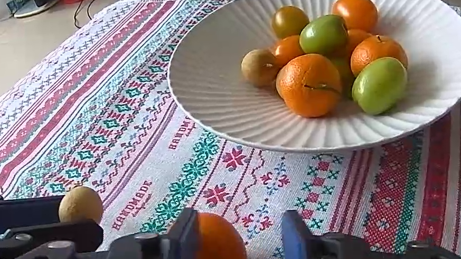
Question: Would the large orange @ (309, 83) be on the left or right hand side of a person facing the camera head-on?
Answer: Left

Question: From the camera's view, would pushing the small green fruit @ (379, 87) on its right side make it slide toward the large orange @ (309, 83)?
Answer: Yes

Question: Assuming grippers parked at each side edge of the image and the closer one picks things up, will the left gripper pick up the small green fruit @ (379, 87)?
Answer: No

